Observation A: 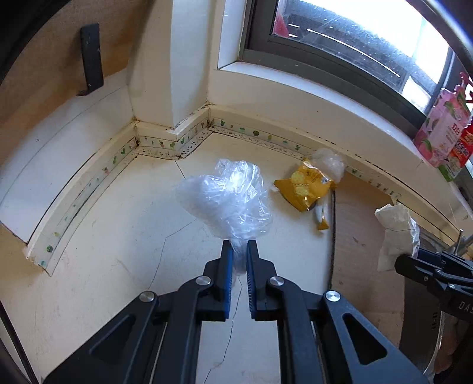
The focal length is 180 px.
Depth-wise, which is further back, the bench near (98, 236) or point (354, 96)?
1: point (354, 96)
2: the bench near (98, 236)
1
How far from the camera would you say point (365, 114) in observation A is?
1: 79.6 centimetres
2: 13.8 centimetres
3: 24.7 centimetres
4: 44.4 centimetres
3
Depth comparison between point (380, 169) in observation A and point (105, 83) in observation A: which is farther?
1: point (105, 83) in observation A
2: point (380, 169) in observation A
2
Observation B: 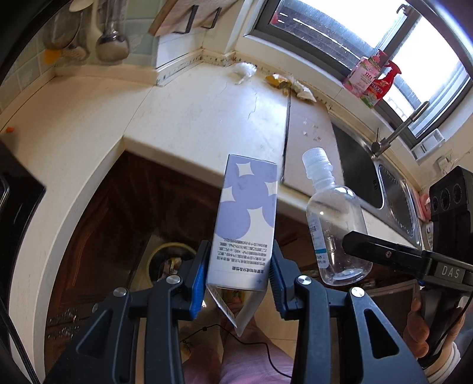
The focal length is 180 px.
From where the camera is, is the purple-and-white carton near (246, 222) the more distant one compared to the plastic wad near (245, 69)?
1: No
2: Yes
1
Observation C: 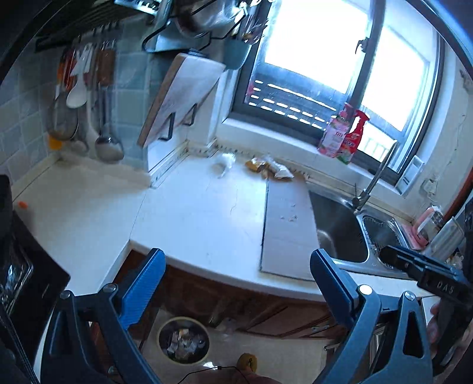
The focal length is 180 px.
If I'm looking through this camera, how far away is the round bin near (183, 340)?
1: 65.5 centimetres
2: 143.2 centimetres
1
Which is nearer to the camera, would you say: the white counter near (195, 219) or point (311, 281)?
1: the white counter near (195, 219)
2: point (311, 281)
2
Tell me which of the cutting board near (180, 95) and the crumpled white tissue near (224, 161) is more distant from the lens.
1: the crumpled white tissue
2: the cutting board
1
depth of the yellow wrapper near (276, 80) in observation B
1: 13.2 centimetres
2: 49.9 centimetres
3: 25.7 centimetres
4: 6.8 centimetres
2
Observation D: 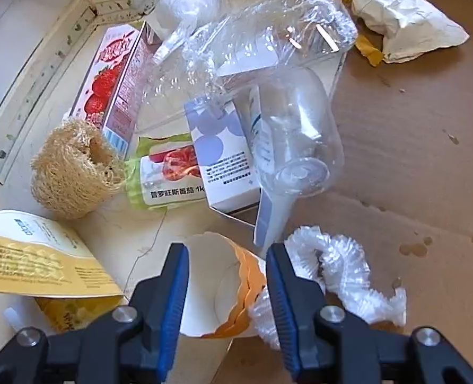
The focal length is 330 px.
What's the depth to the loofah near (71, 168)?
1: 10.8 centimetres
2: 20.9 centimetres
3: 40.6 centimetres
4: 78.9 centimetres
2
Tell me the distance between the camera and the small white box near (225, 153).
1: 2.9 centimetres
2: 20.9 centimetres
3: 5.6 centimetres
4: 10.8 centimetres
2
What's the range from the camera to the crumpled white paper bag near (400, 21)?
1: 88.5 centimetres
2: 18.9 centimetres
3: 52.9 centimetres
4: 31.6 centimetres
2
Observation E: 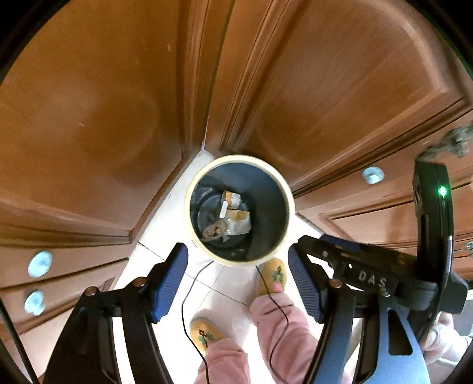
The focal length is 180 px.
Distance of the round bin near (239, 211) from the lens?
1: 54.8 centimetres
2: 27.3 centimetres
1
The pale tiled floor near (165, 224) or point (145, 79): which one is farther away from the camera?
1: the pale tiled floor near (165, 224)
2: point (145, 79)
1
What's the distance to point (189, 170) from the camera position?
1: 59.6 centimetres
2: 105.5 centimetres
1
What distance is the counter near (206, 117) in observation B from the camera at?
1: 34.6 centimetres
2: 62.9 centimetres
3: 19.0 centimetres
1
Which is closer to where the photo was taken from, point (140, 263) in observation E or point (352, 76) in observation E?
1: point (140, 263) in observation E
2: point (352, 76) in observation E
2
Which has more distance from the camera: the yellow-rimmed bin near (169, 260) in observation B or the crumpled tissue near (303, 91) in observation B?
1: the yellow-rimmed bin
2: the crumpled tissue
1
